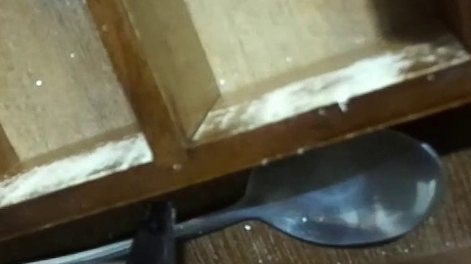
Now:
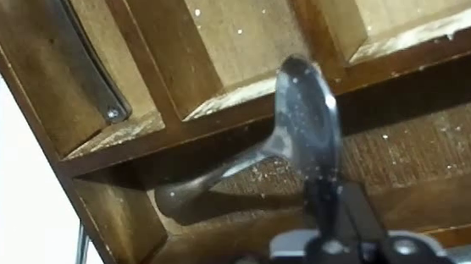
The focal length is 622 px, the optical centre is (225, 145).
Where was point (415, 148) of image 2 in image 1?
[287, 242]
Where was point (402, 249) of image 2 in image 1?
on the gripper
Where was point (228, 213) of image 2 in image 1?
out of view
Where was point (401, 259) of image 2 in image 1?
on the gripper
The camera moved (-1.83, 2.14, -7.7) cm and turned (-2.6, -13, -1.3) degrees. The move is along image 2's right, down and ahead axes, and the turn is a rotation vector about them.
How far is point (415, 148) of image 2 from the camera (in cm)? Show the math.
Same point in image 1: (287, 242)
Lens distortion: small
With the camera's turn undone = (287, 242) rotated by (2.6, 13, 1.3) degrees = (433, 220)
Shift in y = 220 − 148 = 72 px
Pixels from centre = 220 − 145 = 75 px
Depth = (focal length × move down − pixels from centre × move ahead) ÷ shift = (622 × 2.14 − 75 × (-7.7)) ÷ 72 = (1331.08 − (-577.5)) ÷ 72 = 1908.58 ÷ 72 = 26.5 cm
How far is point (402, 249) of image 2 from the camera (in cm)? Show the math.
Same point in image 1: it moves with the camera, so can't triangulate
Depth by eye ≈ 12.7 cm
